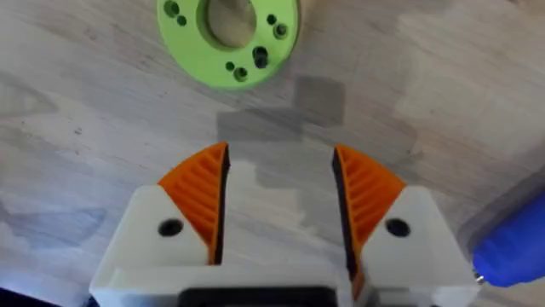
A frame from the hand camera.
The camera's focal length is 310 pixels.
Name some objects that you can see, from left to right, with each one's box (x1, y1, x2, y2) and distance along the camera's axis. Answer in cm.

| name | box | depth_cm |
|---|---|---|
| green plastic ring | [158, 0, 299, 90] | 20.4 |
| blue cylindrical object | [473, 193, 545, 287] | 25.1 |

